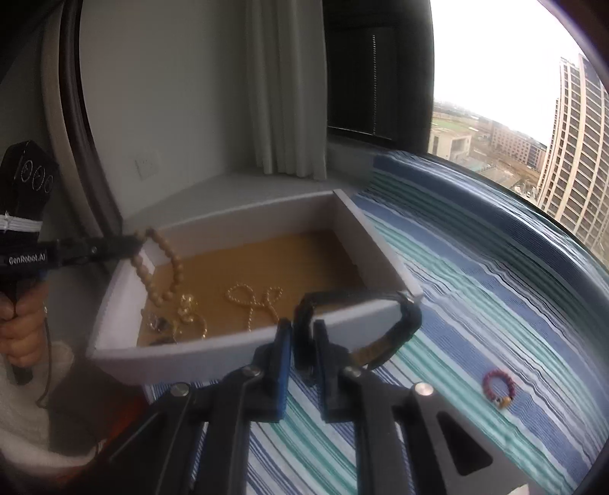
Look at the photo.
Give me the depth of the spot at pixel [358, 128].
It's 79.7 centimetres away.

The box at [244, 356] is how far from the camera? Don't guess: give can't see it if it isn't shown.
Roughly 27.0 centimetres from the viewpoint.

So which is further, the spot at pixel [265, 294] or the spot at pixel [198, 173]?
Looks like the spot at pixel [198, 173].

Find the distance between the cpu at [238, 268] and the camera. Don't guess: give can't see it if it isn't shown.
can't see it

